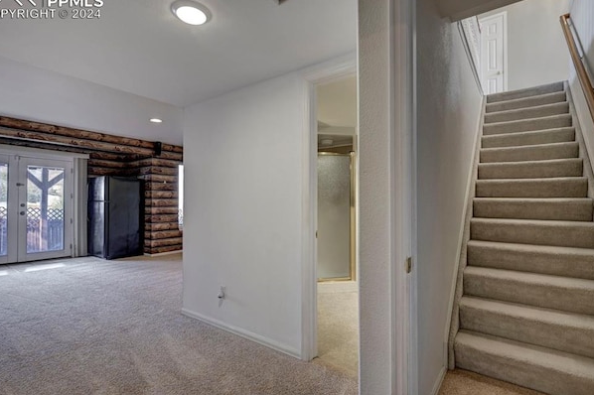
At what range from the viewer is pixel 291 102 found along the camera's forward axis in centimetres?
228

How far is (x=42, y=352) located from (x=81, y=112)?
3.17m

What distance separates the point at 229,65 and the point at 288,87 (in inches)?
18.6

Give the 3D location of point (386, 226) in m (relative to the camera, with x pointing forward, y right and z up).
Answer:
(1.07, 0.33, -0.11)

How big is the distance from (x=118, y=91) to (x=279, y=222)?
256 cm

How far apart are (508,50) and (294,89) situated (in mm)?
4390

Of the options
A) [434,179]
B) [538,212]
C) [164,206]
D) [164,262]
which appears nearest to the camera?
[434,179]

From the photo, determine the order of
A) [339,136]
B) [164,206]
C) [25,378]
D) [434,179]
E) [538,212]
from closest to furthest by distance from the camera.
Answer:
[434,179] < [25,378] < [538,212] < [339,136] < [164,206]

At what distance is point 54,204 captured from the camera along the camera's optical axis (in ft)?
19.1

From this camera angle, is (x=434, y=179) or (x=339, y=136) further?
(x=339, y=136)

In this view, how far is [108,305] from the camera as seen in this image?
329cm

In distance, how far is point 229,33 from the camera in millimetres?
1723

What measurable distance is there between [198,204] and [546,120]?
3754 mm

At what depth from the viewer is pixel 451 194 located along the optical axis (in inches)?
79.4

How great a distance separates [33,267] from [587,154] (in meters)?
7.80

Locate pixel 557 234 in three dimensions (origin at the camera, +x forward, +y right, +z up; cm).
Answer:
(220, 199, -28)

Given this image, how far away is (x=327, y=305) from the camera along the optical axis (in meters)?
3.34

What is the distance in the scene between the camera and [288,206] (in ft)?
7.54

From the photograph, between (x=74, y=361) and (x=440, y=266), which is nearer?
(x=440, y=266)

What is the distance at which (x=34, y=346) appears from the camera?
2352mm

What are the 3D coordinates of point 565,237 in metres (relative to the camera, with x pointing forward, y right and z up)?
(2.17, 2.02, -0.30)

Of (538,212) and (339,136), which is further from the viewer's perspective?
(339,136)

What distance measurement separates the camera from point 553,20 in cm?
426
